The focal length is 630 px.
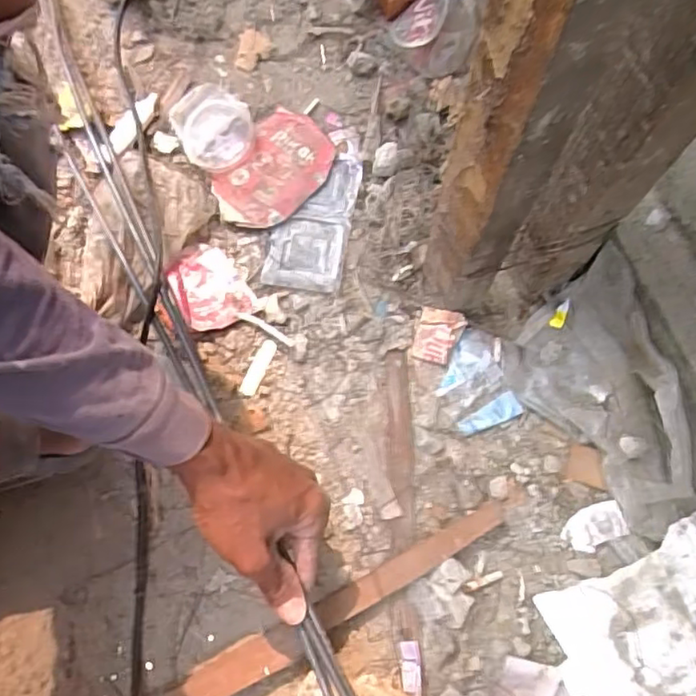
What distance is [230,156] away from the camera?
661mm

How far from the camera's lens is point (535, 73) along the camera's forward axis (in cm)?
30.7

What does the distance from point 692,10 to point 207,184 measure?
46.1 centimetres

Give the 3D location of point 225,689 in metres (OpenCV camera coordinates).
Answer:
(-0.098, 0.273, 0.499)

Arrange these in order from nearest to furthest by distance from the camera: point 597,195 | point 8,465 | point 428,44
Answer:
1. point 597,195
2. point 8,465
3. point 428,44

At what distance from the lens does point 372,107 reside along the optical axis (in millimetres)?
696

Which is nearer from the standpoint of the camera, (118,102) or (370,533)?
(370,533)

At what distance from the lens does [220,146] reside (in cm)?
66.2

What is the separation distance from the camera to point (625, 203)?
0.479m

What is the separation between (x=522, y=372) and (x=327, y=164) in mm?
295

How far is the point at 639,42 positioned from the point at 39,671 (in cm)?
61.1

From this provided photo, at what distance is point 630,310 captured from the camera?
1.833ft

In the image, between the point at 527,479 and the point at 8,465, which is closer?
the point at 8,465

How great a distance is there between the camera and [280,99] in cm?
69.5

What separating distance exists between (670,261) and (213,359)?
1.391ft

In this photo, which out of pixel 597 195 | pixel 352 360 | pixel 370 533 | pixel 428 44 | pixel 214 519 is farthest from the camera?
pixel 428 44

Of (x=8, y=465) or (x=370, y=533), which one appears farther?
(x=370, y=533)

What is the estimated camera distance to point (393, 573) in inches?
21.50

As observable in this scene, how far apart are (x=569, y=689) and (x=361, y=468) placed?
253 mm

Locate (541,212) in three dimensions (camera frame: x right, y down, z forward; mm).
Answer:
(169, -119, 551)

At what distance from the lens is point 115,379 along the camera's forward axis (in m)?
0.351

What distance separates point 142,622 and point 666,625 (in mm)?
452

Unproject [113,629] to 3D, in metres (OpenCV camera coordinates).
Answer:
(-0.199, 0.238, 0.530)
